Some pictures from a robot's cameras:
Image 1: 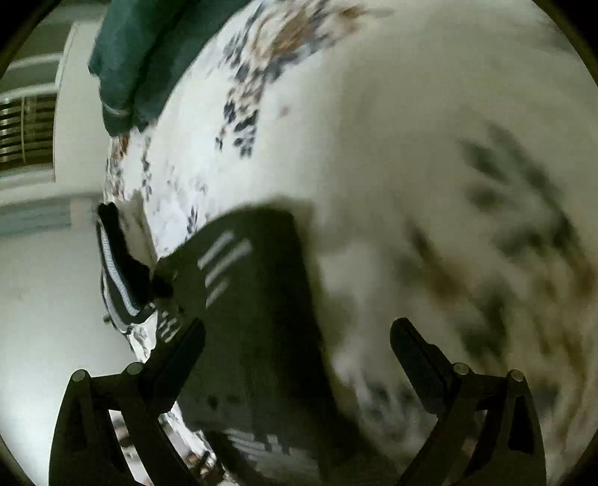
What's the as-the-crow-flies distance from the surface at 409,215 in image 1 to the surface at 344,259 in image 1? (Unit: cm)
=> 4.6 cm
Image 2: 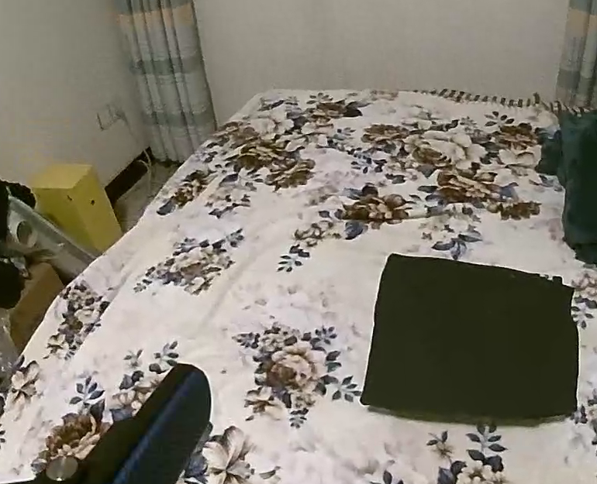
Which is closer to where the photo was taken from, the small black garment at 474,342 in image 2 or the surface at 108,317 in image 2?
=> the small black garment at 474,342 in image 2
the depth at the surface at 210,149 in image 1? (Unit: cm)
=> 18.7 cm
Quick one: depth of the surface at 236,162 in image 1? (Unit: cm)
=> 16.9 cm
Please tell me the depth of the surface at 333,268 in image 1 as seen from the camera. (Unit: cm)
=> 13.5 cm
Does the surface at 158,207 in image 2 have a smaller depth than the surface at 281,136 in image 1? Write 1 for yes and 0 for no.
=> 0
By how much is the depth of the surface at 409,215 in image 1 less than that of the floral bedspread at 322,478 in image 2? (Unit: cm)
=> 50.6 cm
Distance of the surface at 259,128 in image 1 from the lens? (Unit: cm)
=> 15.0 cm
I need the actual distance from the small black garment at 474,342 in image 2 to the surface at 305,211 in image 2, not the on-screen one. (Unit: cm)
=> 53.7 cm
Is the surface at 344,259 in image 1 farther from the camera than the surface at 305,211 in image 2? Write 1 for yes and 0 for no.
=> 0
